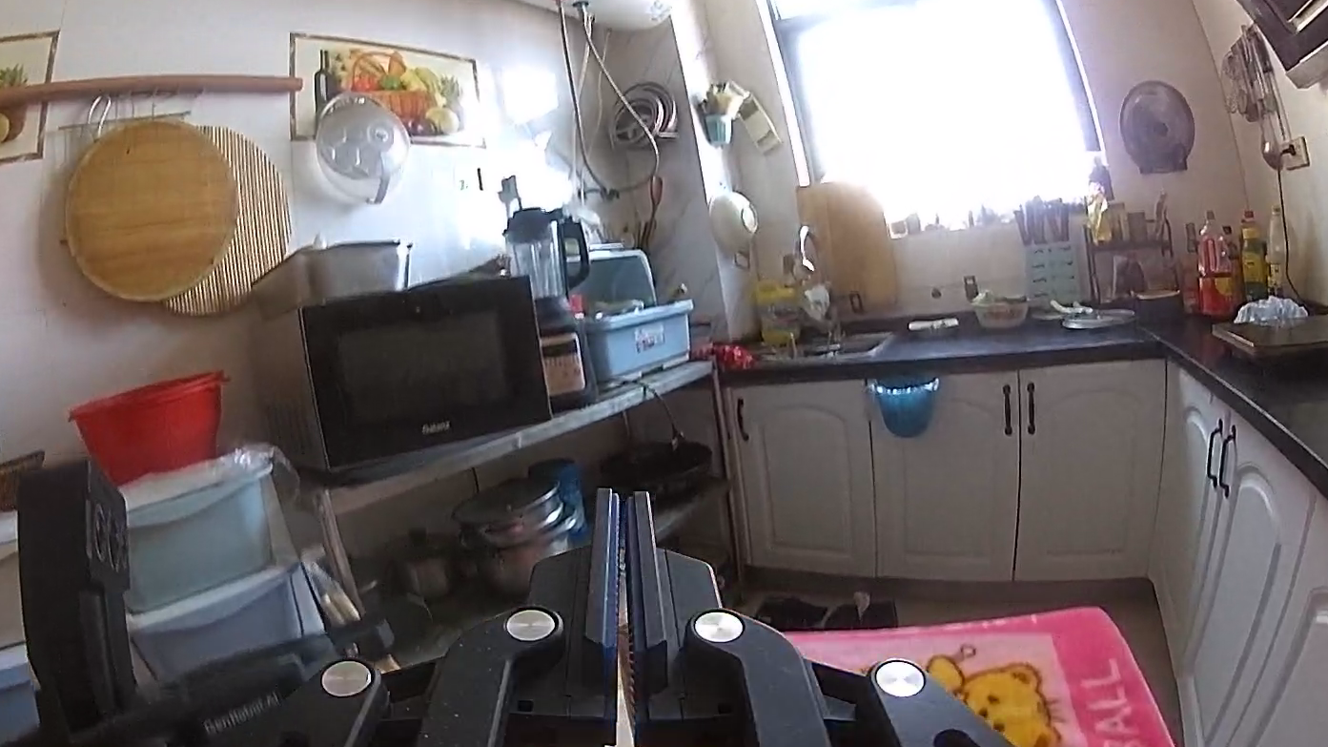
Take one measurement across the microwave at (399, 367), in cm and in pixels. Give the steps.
Physical size ≈ 25.3 cm
Opposite edges: (385, 291), (414, 450)
Apparent size = √((414 - 385)² + (450 - 291)²) = 162 px
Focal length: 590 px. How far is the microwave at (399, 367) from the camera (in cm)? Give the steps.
Depth = focal length · physical size / apparent size = 590 · 25.3 / 162 = 92.1 cm
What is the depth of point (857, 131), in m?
1.912
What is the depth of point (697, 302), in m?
1.968
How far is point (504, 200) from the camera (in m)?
1.585
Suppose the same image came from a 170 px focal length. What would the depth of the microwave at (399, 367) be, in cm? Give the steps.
Depth = focal length · physical size / apparent size = 170 · 25.3 / 162 = 26.5 cm
